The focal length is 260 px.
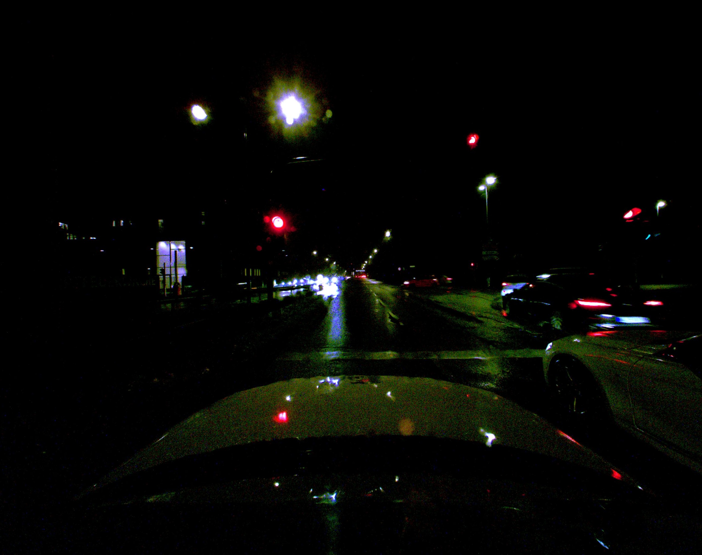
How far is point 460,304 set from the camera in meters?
13.5

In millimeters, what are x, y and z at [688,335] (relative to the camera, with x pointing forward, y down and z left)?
(1935, 431, -2452)

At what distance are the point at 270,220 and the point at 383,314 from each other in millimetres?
5547

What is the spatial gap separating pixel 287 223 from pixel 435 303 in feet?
28.8

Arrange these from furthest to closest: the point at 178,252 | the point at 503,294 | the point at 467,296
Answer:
1. the point at 178,252
2. the point at 467,296
3. the point at 503,294

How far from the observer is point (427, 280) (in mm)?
27670

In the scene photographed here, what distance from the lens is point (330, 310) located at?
1184 centimetres

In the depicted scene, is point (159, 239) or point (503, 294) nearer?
point (503, 294)

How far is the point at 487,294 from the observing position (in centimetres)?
1906

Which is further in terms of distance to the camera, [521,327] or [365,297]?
[365,297]

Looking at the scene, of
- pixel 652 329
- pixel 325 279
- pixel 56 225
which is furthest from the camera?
pixel 325 279

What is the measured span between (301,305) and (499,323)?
783cm

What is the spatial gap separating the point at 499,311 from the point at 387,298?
25.7ft

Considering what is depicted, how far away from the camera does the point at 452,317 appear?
31.5 feet

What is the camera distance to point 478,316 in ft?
31.7

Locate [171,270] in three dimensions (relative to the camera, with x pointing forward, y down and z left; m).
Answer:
(28.26, -0.57, 19.87)

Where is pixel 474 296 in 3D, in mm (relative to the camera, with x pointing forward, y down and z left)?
(17787, 1337, -8032)

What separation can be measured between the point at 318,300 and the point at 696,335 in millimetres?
13689

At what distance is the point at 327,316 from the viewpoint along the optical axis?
1028cm

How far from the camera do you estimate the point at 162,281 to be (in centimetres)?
3292

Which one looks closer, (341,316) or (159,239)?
(341,316)

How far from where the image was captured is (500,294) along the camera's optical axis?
605 inches

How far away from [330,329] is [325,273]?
3468cm
